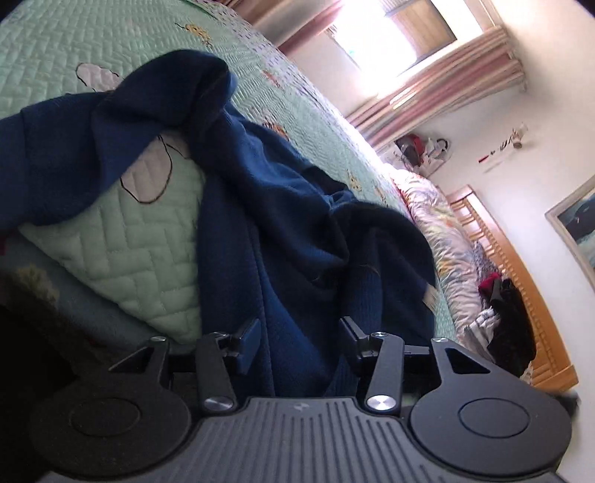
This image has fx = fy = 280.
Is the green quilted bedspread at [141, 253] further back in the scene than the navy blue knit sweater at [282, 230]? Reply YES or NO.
NO
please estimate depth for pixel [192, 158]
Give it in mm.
228 mm
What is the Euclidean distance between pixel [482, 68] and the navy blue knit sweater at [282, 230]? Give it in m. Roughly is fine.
3.01 m
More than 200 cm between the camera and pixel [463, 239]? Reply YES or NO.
NO
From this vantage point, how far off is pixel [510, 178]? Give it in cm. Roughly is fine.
178 cm
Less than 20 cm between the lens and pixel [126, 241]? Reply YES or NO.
YES
